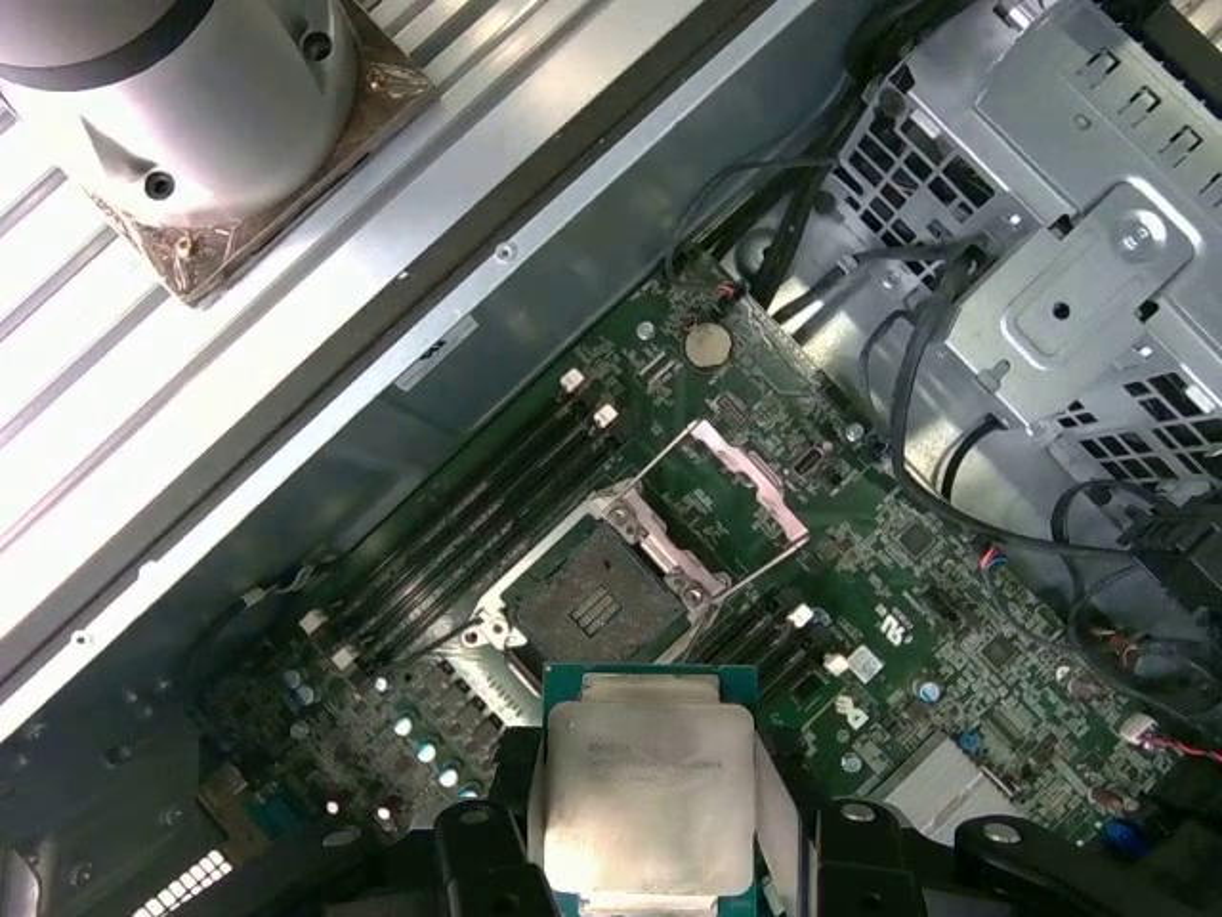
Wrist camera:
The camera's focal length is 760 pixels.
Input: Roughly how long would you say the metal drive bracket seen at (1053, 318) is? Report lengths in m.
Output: 0.083
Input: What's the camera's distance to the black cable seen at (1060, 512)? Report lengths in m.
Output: 0.313
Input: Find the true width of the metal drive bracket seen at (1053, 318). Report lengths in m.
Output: 0.048
